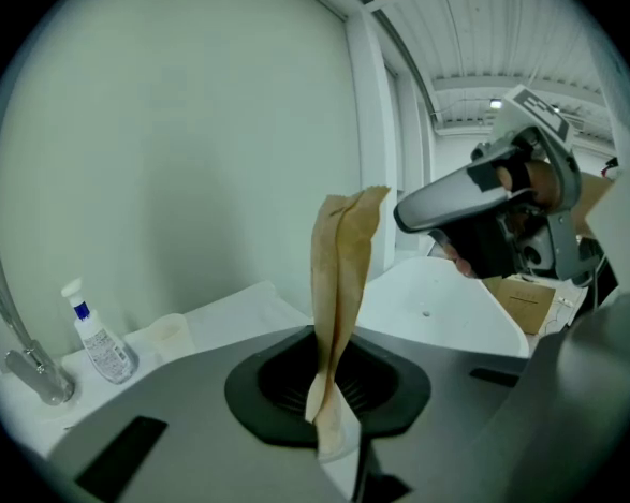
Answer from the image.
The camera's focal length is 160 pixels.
* **excess range of the spot at pixel (x=407, y=148) relative to the spot at pixel (x=331, y=126):** 70.3 cm
* **the wrapped toothbrush near (x=340, y=280)-the spot at pixel (x=298, y=278) closer to camera:** The wrapped toothbrush near (x=340, y=280)
* **sensor-to-spot at pixel (x=207, y=224) distance:** 38.4 cm
* **point-to-point distance the spot at pixel (x=298, y=278)–the spot at pixel (x=406, y=327):** 48.1 cm
* **camera-nearest of the spot at pixel (x=320, y=116) and the spot at pixel (x=278, y=115):** The spot at pixel (x=278, y=115)
